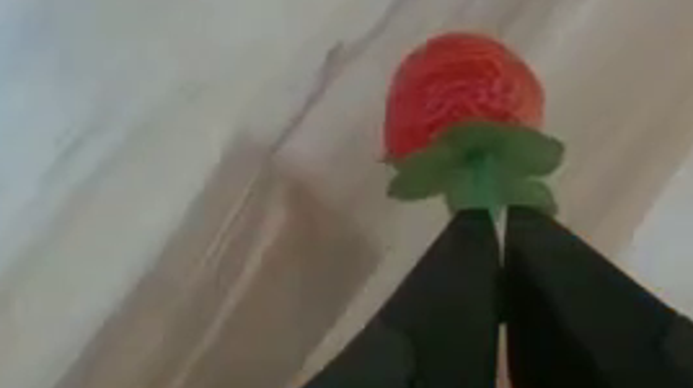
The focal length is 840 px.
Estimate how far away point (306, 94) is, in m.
0.18
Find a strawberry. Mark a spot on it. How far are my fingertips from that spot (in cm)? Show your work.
Where the fingertips would meet: pixel (509, 245), depth ≈ 11.0 cm
Strawberry: pixel (474, 153), depth ≈ 12.7 cm
Forward = object depth - fingertip depth = 12.7 - 11.0 = 1.7 cm
Right of the fingertips ≈ -0.4 cm
Down from the fingertips ≈ -1.1 cm
Total distance = √(forward² + right² + down²) = √(1.7² + (-0.4)² + (-1.1)²) = 2.1 cm
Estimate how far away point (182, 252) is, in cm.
16.4
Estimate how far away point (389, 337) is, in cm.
6.9
